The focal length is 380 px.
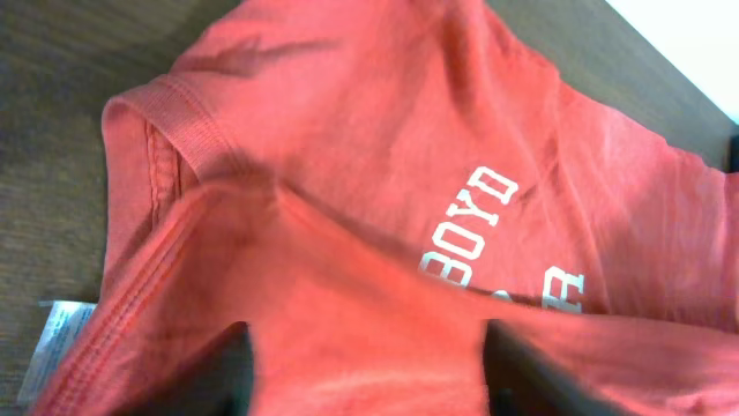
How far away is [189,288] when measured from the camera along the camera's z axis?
15.4 cm

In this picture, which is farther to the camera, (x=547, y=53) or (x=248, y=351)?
(x=547, y=53)

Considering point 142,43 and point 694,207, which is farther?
point 694,207

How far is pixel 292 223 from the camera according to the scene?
175mm

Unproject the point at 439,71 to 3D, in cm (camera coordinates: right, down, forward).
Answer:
(4.4, -8.9, 24.4)

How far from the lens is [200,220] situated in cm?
16.2

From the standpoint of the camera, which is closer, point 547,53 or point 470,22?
point 470,22

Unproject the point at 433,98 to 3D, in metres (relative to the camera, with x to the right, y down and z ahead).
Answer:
(0.040, -0.070, 0.239)

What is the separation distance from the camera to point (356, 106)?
20.9 centimetres

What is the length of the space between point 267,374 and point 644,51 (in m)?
0.480

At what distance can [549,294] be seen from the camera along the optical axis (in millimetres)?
278

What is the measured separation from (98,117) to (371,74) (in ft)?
0.443

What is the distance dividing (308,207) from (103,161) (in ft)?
0.281

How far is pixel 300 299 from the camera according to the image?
0.167 m

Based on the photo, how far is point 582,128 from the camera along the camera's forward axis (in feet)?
1.059

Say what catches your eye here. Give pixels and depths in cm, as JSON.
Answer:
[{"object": "folded red cloth", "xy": [368, 370], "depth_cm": 18.0}]

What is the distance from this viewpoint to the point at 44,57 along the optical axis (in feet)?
0.461

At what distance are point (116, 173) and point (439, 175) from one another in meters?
0.168
